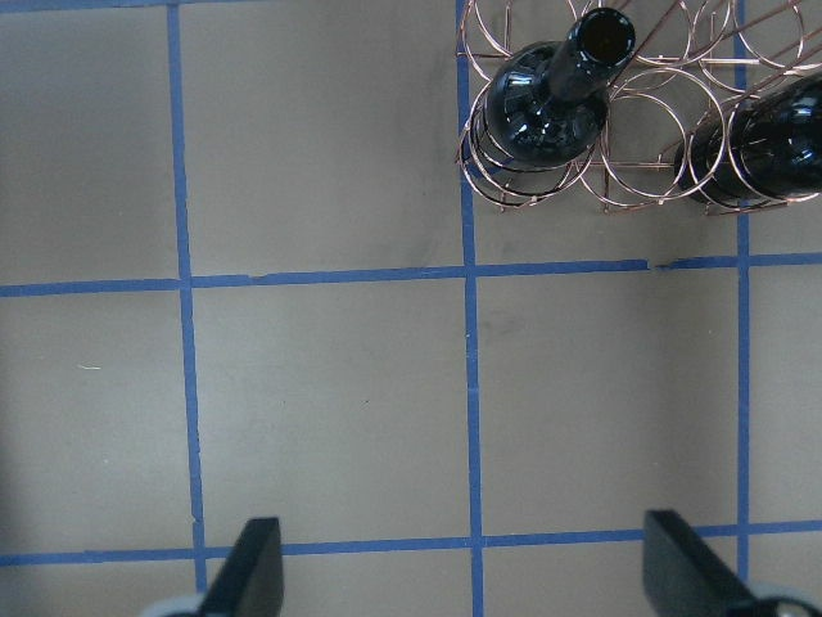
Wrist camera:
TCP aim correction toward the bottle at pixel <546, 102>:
right: 5.9 centimetres; up: 15.4 centimetres
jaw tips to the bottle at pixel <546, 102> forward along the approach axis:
17.3 centimetres
